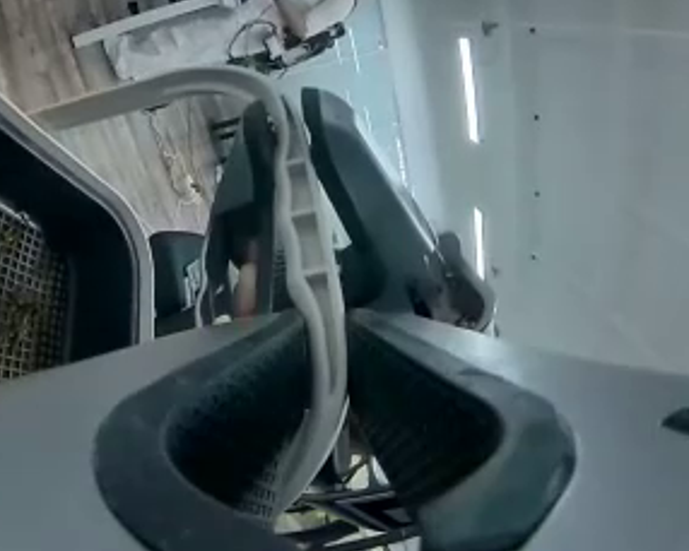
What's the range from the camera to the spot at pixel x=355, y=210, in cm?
approximately 13 cm
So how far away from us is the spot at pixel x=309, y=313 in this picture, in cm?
approximately 11 cm
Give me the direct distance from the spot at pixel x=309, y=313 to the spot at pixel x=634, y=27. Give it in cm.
approximately 322 cm
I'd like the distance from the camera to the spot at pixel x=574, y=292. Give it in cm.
approximately 402 cm
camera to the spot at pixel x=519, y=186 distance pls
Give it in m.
approximately 4.21 m
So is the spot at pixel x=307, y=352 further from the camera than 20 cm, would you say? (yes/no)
no
